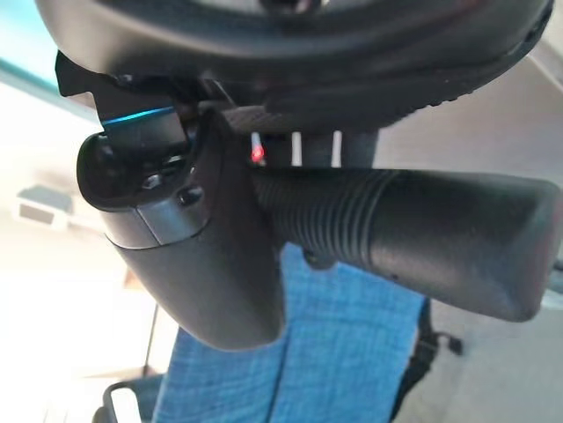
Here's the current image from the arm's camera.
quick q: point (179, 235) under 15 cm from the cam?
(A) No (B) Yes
B
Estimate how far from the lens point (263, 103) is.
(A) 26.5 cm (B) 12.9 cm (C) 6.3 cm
C
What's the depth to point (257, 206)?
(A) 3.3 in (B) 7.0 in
A
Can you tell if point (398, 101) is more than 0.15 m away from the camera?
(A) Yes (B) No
B
